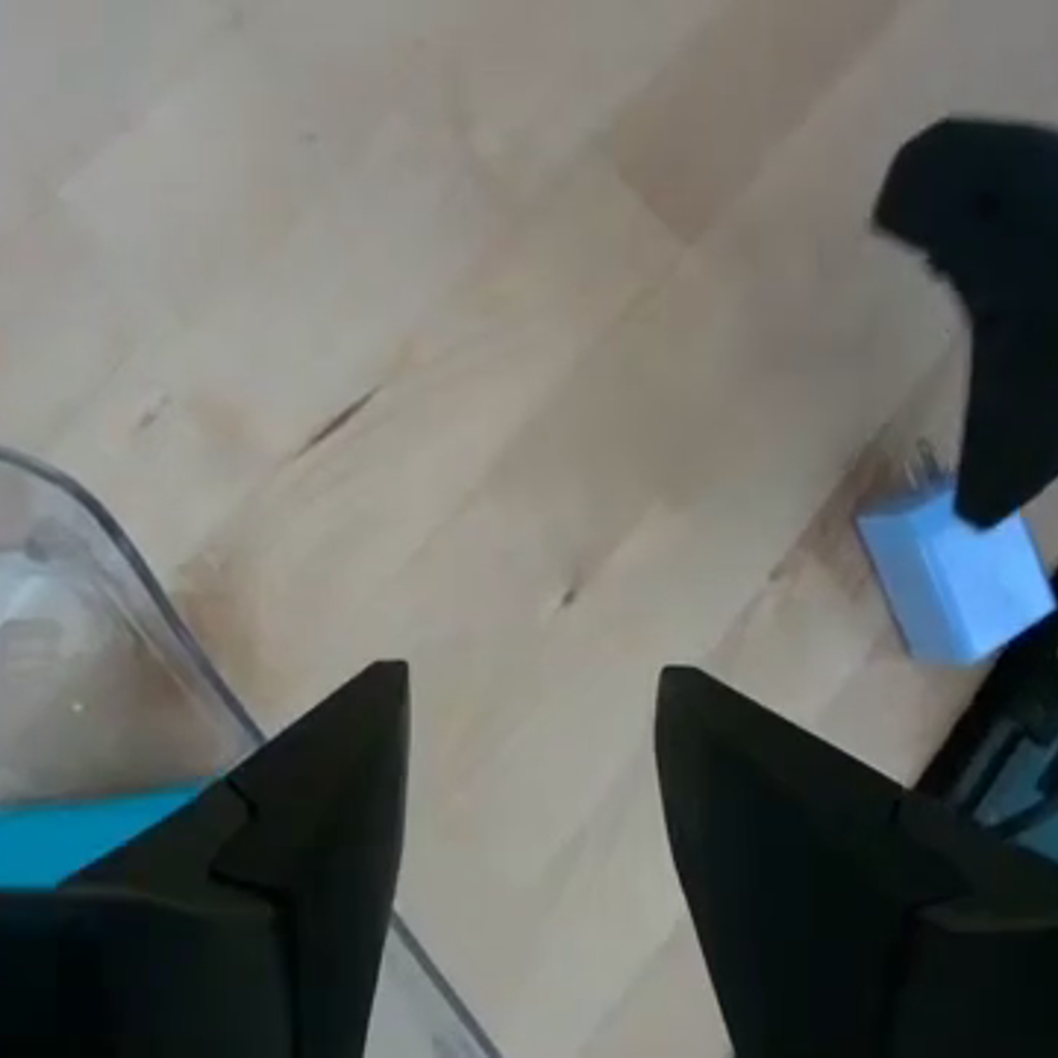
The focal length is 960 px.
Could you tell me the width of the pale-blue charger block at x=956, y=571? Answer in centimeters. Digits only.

5.1

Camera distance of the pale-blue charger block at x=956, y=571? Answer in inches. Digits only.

12.1

